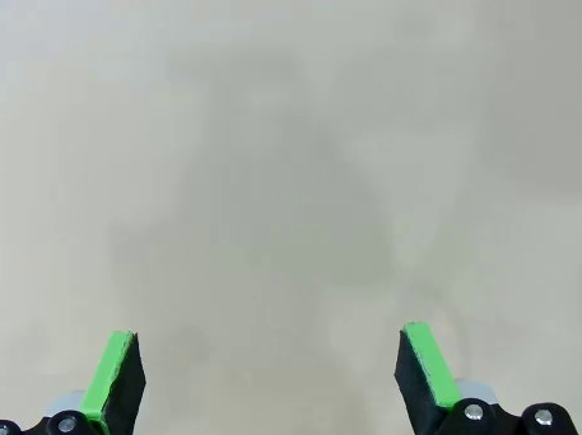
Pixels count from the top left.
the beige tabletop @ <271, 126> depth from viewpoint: 10.4in.
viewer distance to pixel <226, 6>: 10.9in.
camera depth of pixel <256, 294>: 10.0in.
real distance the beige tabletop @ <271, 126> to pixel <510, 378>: 8.1in.
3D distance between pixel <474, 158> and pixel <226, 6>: 7.1in.
